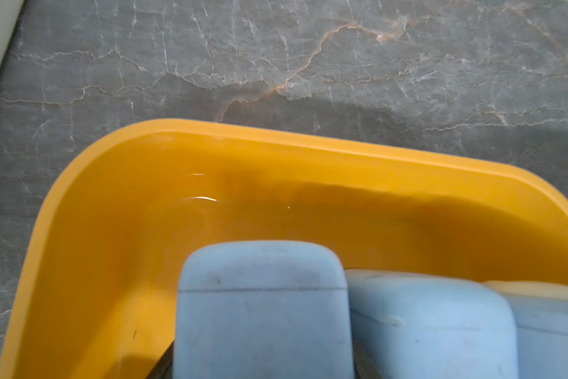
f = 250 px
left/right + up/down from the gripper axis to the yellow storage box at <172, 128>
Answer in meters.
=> left by 0.038 m, up by 0.071 m
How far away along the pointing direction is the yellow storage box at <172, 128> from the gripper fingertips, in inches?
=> approx. 1.9 in
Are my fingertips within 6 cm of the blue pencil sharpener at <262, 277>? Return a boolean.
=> true
